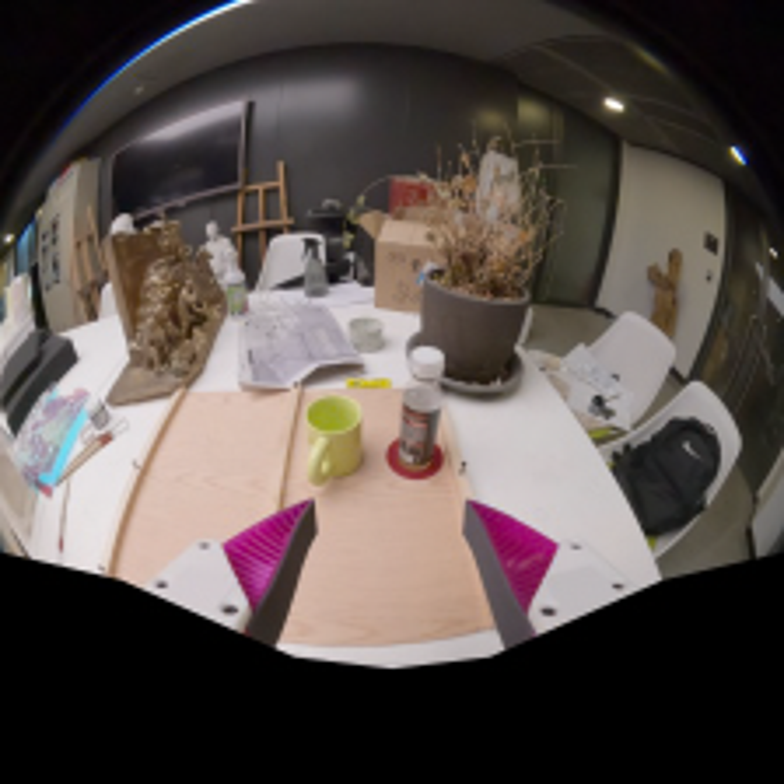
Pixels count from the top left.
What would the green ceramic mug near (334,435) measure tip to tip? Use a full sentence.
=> A ruler laid along the green ceramic mug near (334,435) would read about 11.8 centimeters.
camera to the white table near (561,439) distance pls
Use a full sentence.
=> The image puts the white table near (561,439) at a depth of 52.6 centimeters.
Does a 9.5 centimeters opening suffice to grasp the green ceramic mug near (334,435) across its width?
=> Yes
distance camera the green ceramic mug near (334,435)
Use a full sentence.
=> The distance between the lens and the green ceramic mug near (334,435) is 38.1 centimeters.
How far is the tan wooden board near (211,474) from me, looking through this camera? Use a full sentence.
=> In this image, the depth of the tan wooden board near (211,474) is roughly 41.2 centimeters.
